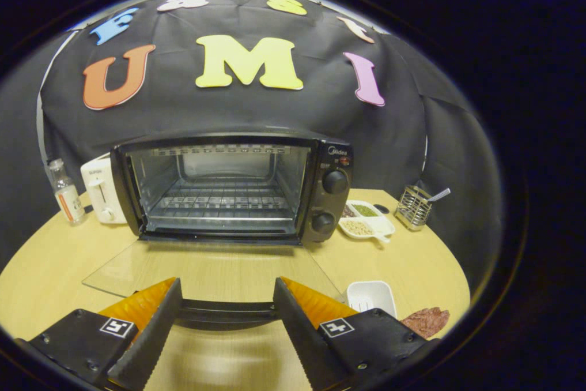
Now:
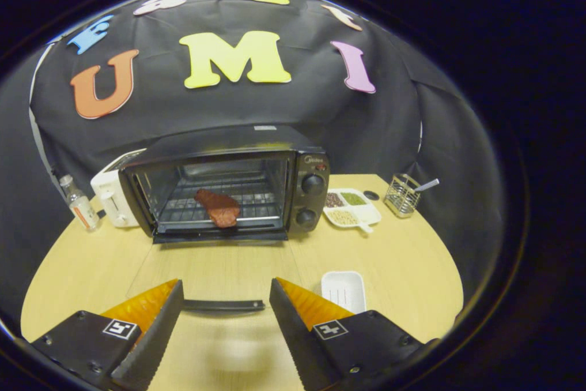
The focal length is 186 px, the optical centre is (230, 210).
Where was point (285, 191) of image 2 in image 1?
[301, 189]
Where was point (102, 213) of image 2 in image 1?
[90, 208]
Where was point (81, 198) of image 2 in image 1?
[69, 186]
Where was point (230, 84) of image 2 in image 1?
[241, 87]
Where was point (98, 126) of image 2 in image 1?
[101, 118]
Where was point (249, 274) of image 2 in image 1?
[254, 283]
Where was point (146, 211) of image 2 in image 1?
[136, 202]
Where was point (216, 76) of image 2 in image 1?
[229, 78]
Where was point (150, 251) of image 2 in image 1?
[135, 252]
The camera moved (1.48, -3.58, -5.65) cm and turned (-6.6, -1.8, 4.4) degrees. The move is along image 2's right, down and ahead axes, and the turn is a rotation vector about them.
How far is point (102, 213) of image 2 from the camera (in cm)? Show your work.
Match in image 1: (90, 208)
Lens distortion: too large to triangulate
Depth by eye ≈ 49.6 cm
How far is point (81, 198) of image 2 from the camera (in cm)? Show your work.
Match in image 1: (69, 186)
Lens distortion: too large to triangulate
Depth by eye ≈ 38.2 cm
